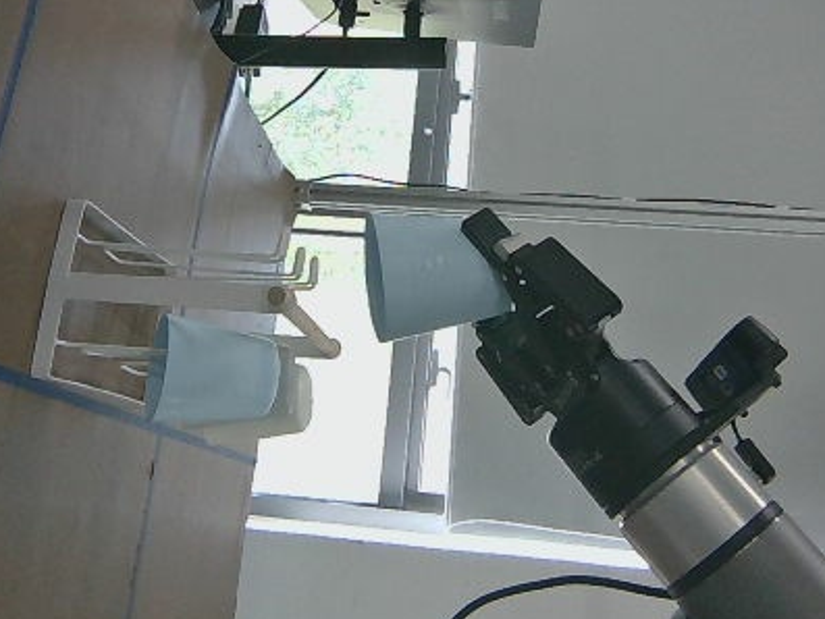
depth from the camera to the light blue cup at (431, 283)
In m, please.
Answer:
Approximately 0.547 m.
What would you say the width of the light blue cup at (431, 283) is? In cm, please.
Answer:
Looks like 6.7 cm.
